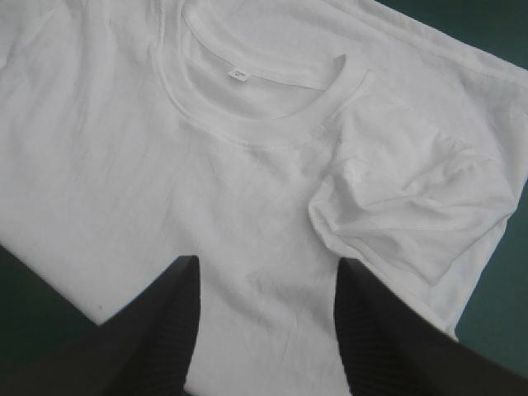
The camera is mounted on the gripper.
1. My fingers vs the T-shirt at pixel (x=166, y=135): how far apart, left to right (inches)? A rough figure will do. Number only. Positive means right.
-3
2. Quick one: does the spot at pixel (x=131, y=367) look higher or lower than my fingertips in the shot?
lower
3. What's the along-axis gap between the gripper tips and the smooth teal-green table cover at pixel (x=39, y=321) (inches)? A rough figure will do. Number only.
6
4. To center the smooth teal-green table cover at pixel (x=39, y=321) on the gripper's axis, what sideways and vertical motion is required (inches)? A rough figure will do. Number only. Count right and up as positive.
-7, -5
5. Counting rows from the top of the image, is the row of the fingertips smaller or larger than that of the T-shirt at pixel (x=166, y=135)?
larger
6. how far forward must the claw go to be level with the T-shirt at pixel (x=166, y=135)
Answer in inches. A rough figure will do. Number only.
9
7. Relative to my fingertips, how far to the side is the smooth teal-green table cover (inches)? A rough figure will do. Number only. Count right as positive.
-7
